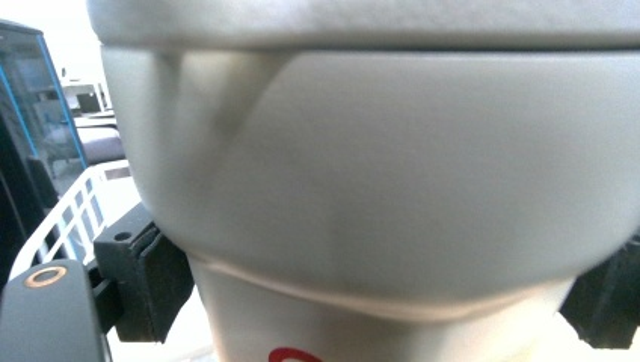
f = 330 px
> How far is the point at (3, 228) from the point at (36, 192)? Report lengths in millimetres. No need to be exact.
Somewhere around 161 mm.
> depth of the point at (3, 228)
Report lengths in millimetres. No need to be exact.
Depth: 974 mm.
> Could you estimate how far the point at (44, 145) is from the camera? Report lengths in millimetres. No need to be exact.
Depth: 1215 mm.
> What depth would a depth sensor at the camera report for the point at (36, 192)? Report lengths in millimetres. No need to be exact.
Somewhere near 1096 mm.
